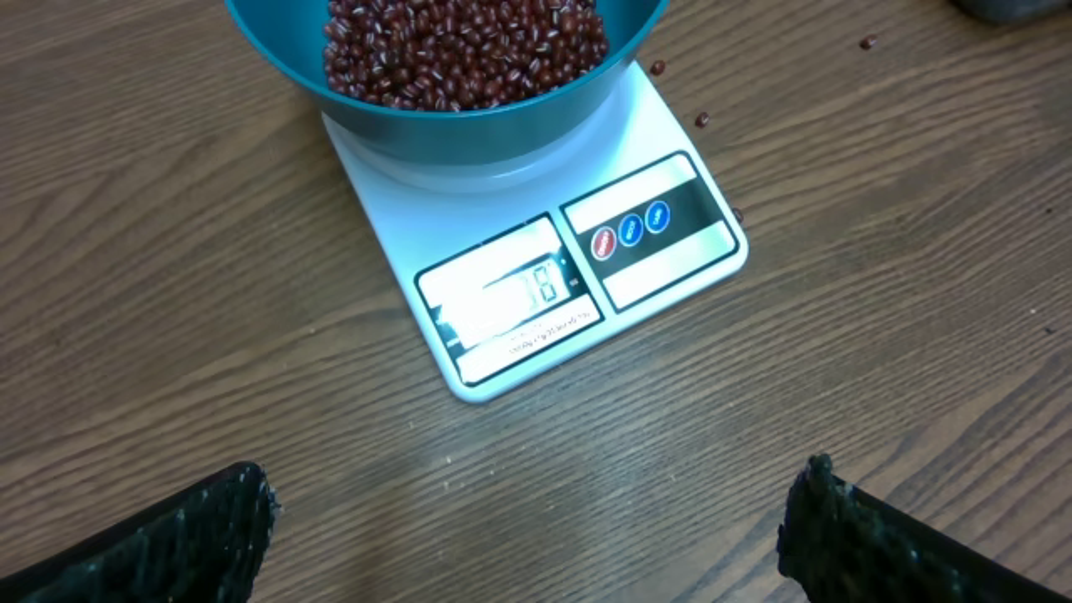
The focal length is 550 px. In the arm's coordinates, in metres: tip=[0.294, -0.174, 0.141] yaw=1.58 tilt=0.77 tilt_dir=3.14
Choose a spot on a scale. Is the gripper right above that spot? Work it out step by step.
Scale: at (548, 243)
Where the gripper would land: (528, 487)
Gap right in the image ≈ 0.007 m
Gap up in the image ≈ 0.104 m
Image right, in the arm's axes = (cos(yaw), sin(yaw)) = (cos(1.58), sin(1.58)) = (-0.009, 1.000)
Image up, in the arm's axes = (-sin(yaw), cos(yaw)) = (-1.000, -0.009)
Move = gap right * image right + gap up * image up = 0.007 * (-0.009, 1.000) + 0.104 * (-1.000, -0.009) = (-0.104, 0.006) m
New position = tip + move = (0.294, -0.174) + (-0.104, 0.006) = (0.190, -0.168) m
Length of the move = sqrt((-0.104)^2 + 0.006^2) = 0.104 m
Lined up (within 0.02 m)? 0.104 >= 0.02, so no
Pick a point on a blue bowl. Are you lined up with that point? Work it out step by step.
Blue bowl: at (474, 136)
Where the gripper would land: (528, 487)
Gap right in the image ≈ -0.021 m
Gap up in the image ≈ 0.114 m
Image right, in the arm's axes = (cos(yaw), sin(yaw)) = (cos(1.58), sin(1.58)) = (-0.009, 1.000)
Image up, in the arm's axes = (-sin(yaw), cos(yaw)) = (-1.000, -0.009)
Move = gap right * image right + gap up * image up = -0.021 * (-0.009, 1.000) + 0.114 * (-1.000, -0.009) = (-0.114, -0.022) m
New position = tip + move = (0.294, -0.174) + (-0.114, -0.022) = (0.180, -0.196) m
Length of the move = sqrt((-0.114)^2 + (-0.022)^2) = 0.116 m
Lined up (within 0.02 m)? 0.116 >= 0.02, so no
